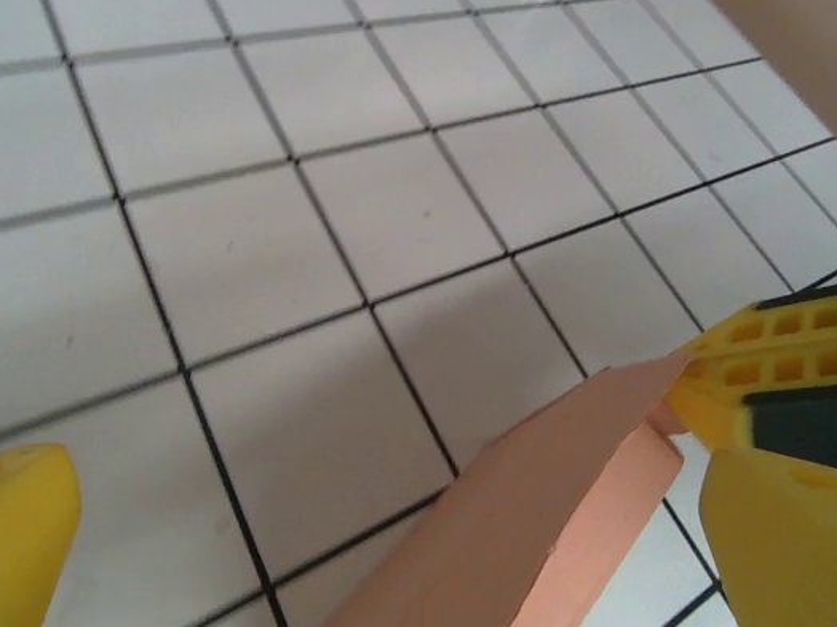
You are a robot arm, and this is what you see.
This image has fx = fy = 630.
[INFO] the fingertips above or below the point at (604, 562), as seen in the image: above
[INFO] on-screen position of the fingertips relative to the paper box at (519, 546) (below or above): above
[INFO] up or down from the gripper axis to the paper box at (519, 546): down
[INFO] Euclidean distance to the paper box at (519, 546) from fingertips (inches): 3.7
